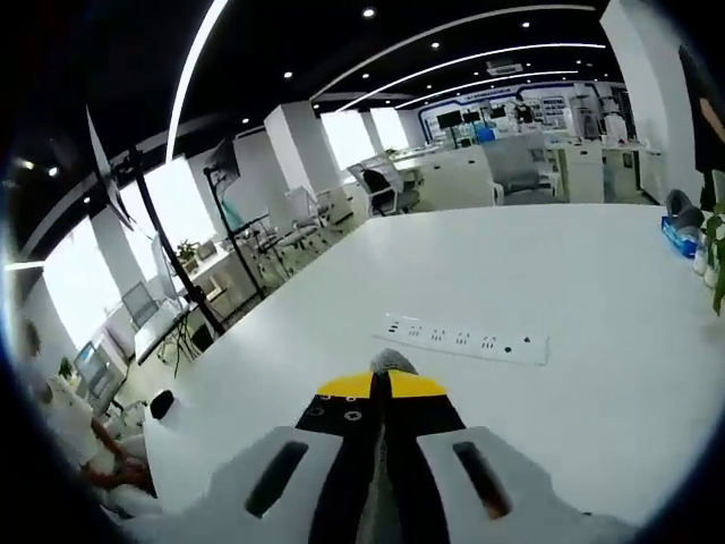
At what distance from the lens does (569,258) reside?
38.1cm

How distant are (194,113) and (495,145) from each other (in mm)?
4102

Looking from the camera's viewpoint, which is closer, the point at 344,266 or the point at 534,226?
the point at 534,226

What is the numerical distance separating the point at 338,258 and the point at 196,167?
466.6cm

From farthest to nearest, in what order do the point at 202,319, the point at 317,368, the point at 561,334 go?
the point at 202,319, the point at 317,368, the point at 561,334

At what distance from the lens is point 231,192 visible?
153.86 inches

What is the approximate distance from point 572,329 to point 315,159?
4564mm

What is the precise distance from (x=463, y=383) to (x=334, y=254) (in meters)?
0.659

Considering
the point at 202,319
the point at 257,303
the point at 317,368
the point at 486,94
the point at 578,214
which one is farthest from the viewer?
the point at 486,94

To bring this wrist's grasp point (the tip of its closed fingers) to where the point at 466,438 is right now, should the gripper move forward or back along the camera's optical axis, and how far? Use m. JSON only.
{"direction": "back", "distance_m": 0.076}

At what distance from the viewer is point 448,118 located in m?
4.564

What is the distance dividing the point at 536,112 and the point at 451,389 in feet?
22.590

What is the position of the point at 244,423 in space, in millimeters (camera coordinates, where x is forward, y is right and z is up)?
(297, -222, -268)

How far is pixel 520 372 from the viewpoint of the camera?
0.246 metres

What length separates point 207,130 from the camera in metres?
3.138

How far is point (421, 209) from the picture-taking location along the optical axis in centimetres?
280.5

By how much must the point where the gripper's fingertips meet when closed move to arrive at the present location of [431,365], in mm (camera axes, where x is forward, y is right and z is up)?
(188, 69, -88)

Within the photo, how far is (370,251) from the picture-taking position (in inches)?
29.82

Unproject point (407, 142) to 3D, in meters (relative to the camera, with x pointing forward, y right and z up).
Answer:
(5.607, 0.838, 3.180)

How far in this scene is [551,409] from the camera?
0.181 m

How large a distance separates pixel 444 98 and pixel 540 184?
17.000 feet

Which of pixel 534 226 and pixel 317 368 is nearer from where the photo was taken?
pixel 317 368

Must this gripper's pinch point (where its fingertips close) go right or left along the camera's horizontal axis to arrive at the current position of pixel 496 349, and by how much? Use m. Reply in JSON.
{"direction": "right", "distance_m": 0.161}

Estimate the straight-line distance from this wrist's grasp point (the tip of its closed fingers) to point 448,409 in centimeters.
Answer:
6.1

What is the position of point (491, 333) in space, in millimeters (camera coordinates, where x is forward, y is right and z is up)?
(323, 175, -103)

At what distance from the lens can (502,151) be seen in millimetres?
1714

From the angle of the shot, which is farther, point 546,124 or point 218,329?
point 546,124
